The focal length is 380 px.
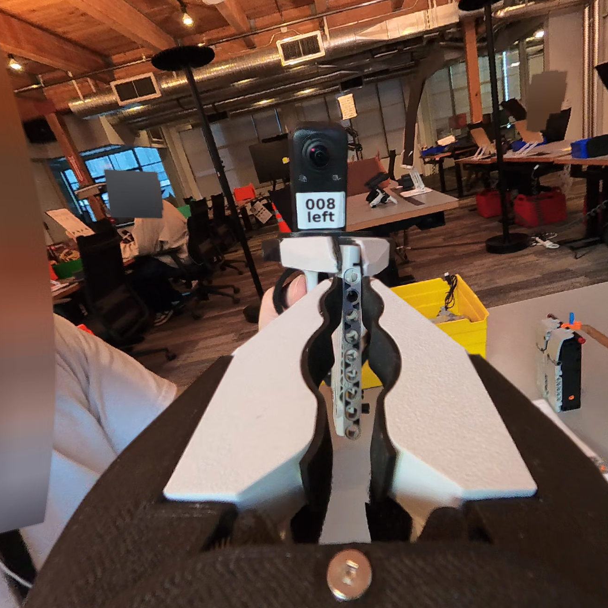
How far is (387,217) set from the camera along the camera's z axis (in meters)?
1.72

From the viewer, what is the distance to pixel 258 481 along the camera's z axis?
6.6 cm

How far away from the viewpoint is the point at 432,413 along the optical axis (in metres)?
0.07

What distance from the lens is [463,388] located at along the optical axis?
0.08 m

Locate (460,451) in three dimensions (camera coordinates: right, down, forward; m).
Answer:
(0.030, 0.028, 0.066)

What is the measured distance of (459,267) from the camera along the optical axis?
3106mm

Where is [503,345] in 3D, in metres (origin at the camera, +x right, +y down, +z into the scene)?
(0.367, 0.078, 0.634)

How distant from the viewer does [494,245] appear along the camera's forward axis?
10.244 ft

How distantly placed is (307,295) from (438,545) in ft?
0.27

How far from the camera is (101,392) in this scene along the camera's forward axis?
16.93 inches

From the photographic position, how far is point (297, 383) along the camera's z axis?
87 millimetres

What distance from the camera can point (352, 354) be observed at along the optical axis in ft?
0.47

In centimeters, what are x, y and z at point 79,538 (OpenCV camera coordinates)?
(-3.4, 3.6, 6.3)
